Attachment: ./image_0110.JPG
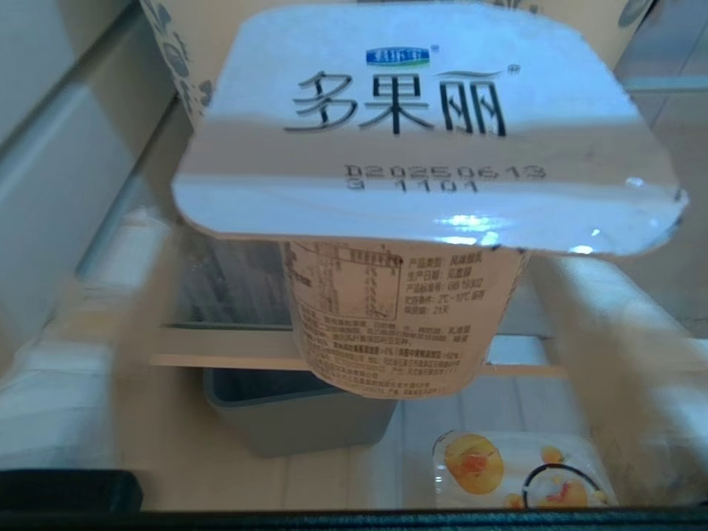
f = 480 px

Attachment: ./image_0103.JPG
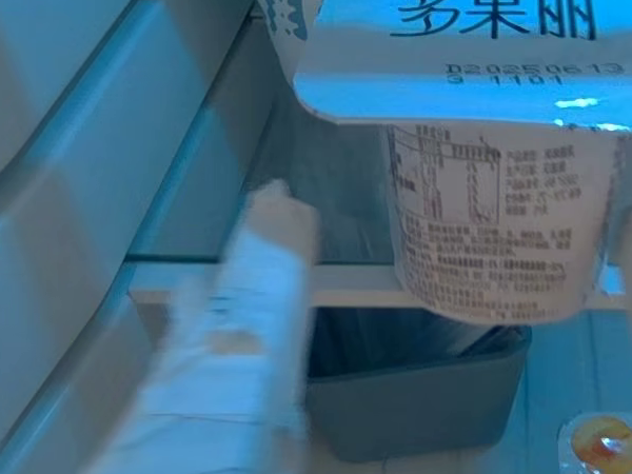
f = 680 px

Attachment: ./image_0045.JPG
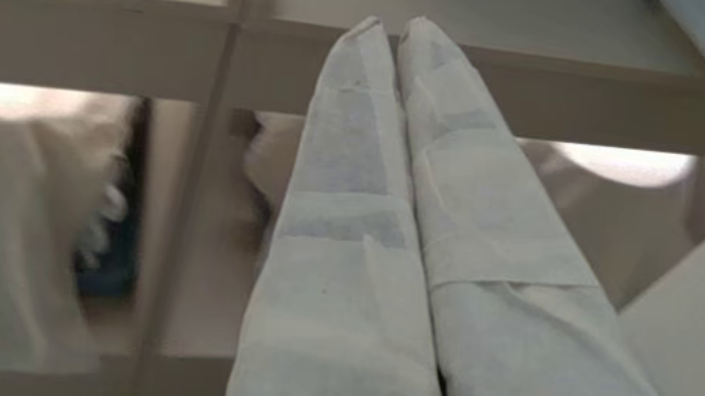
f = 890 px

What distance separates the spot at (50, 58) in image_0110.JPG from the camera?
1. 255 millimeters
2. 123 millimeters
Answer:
2. 123 millimeters
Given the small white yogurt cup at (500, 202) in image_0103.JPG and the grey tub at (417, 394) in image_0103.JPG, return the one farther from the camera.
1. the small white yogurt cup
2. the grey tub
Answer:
2. the grey tub
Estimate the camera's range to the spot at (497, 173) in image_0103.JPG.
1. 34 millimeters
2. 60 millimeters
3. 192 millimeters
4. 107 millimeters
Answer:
4. 107 millimeters
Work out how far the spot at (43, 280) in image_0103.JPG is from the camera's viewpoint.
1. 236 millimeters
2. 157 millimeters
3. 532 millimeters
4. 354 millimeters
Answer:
2. 157 millimeters
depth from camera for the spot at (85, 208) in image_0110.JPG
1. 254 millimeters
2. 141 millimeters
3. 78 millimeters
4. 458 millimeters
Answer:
2. 141 millimeters
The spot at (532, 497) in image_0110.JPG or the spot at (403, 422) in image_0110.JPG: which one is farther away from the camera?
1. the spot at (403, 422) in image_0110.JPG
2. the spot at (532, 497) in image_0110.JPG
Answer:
1. the spot at (403, 422) in image_0110.JPG
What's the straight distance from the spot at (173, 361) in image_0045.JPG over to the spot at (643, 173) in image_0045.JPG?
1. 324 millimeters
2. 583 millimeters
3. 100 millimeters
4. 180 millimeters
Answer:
2. 583 millimeters
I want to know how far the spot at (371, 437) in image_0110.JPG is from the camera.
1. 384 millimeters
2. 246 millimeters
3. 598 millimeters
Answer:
2. 246 millimeters
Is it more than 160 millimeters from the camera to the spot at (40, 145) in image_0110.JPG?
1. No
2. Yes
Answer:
1. No
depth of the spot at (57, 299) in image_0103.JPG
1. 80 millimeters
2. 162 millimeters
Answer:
2. 162 millimeters
